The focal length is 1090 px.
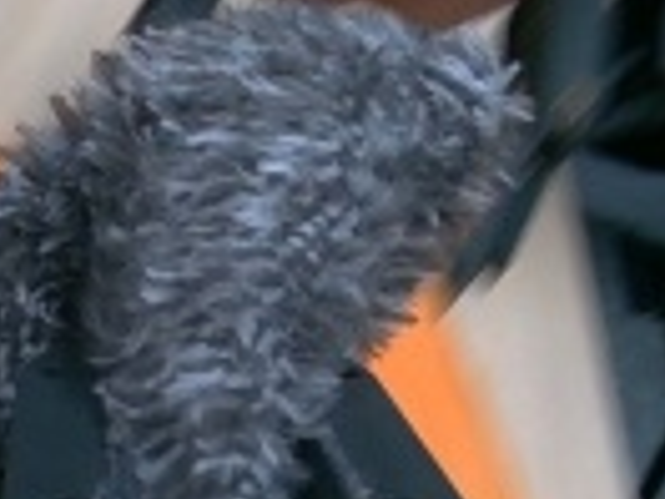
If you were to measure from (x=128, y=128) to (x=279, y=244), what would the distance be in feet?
0.07

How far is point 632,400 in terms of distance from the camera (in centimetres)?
137.7

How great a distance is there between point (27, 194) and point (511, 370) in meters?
0.21

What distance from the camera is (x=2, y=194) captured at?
4.19 inches

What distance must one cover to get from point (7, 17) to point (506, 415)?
198mm

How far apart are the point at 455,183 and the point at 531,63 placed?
0.09 m

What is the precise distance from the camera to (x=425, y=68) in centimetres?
11.5

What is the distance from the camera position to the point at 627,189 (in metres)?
1.54

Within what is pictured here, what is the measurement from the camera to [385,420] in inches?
3.64

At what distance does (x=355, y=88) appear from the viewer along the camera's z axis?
11.1cm

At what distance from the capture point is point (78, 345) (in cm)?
10.3

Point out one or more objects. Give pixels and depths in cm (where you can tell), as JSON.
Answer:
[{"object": "grey cloth", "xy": [234, 229], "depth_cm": 9.6}, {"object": "orange plush", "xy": [466, 420]}]

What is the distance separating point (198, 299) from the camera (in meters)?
0.09

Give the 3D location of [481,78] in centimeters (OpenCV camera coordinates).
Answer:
(1.4, -1.7, 11.6)

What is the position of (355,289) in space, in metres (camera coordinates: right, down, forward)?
(0.002, 0.004, 0.100)
